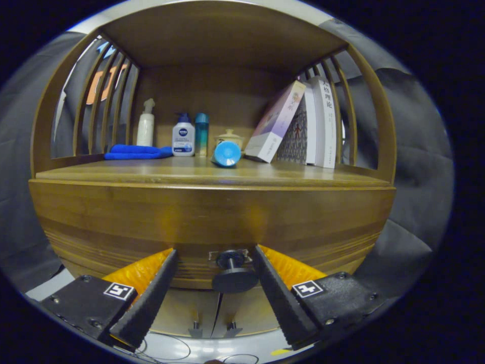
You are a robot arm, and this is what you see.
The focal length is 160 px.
How much farther than the dark round knob seen at (233, 274) is the small lidded jar seen at (229, 137) from the camera, in centimeters?
27.5 cm
Estimate how far the white spray bottle seen at (145, 129) lies from the dark round knob seen at (233, 274) in the physical scene. Report lengths in centimeters.
43.8 cm
Which is at less depth: the folded blue cloth seen at (135, 152) or the white spray bottle seen at (145, 129)?
The folded blue cloth
Now determine: point (189, 110) or point (343, 181), which is farther from the camera?
Point (189, 110)
What is the true 3D distance from point (327, 121) to the white pump bottle seen at (183, 137), in centimeters?
35.9 cm
quick q: point (184, 176) farther from cam than the white pump bottle seen at (183, 137)? Write 1 for yes and 0 for no.
0
Looking at this photo, is point (327, 121) farther from the camera than point (287, 75)? Write 1 for yes and 0 for no.
0
